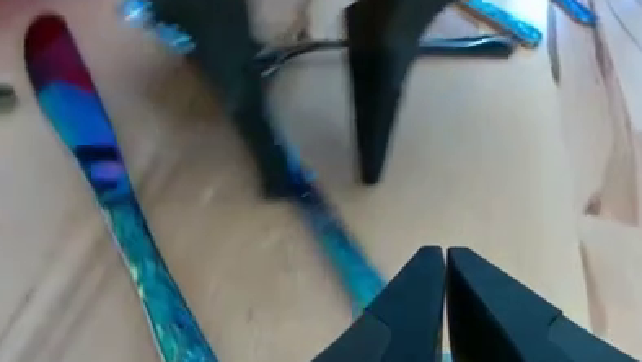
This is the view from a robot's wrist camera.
- Judging by depth only, is point (414, 175) nearer to the viewer than point (310, 10)? Return a boolean.
= True
- Range to point (56, 191) in inches?
= 7.2
- Find the depth of point (95, 88). (in inches)
= 8.6
- How far back from the lens is point (605, 194) in inches?
= 8.9
